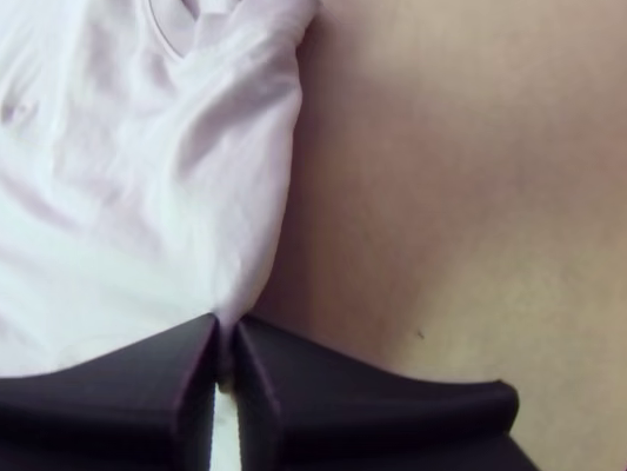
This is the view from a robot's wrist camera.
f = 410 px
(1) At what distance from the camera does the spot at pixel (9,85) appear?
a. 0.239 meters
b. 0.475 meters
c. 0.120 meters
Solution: a
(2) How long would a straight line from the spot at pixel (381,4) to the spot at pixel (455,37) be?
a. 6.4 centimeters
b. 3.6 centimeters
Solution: b
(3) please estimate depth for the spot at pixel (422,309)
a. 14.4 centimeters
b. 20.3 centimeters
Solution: a
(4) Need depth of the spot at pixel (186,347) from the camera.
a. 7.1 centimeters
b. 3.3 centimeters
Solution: a
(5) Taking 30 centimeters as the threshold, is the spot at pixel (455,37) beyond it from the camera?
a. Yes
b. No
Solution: b
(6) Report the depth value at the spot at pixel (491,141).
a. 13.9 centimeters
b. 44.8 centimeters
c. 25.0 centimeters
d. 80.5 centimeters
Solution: a
